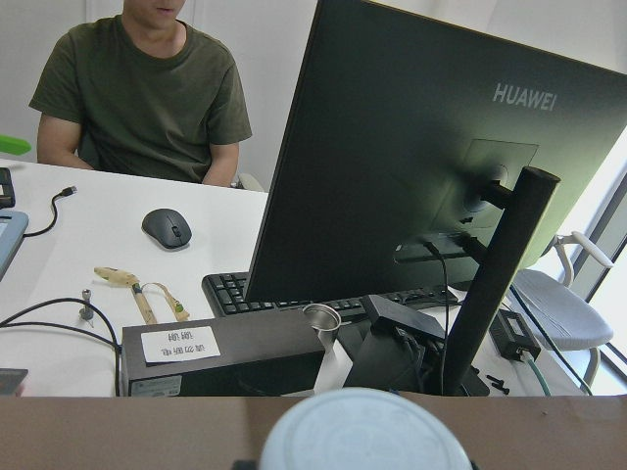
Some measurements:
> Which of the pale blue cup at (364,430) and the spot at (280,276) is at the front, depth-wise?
The pale blue cup at (364,430) sits closer.
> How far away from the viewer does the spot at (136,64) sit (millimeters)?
1113 millimeters, roughly.
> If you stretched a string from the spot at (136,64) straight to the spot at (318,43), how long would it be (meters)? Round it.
It's about 0.91 meters.
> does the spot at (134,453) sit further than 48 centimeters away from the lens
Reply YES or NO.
NO
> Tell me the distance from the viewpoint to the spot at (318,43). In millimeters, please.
Its depth is about 359 millimeters.
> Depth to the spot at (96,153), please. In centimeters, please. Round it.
Approximately 122 centimeters.
